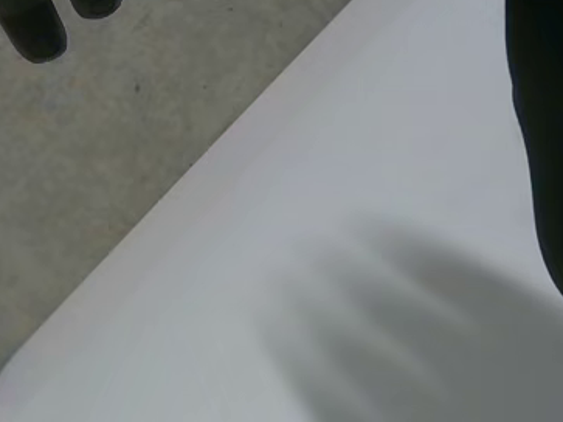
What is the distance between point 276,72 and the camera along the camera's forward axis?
0.68 meters

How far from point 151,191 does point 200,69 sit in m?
0.14

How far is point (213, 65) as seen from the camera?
2.172 feet

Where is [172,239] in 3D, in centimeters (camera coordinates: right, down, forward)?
(-10.1, 2.7, 56.8)

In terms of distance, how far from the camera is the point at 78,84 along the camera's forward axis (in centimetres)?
62.6

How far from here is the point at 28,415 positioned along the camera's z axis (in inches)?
20.86

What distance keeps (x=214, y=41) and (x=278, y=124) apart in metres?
0.15

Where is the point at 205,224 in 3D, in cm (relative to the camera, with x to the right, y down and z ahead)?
(-6.7, 1.1, 54.0)

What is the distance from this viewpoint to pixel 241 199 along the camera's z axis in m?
0.52

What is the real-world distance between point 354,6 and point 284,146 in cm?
22.4

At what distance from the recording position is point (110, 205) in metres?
0.67

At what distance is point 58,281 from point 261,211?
1.020 ft

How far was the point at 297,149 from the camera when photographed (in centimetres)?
50.7

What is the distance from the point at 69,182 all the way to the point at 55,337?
6.37 inches

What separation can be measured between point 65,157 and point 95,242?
9.9 centimetres

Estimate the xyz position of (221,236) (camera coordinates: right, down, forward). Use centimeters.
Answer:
(-4.9, 2.1, 49.7)

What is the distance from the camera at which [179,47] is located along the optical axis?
0.65m

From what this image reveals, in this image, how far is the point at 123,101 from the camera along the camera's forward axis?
0.64 m
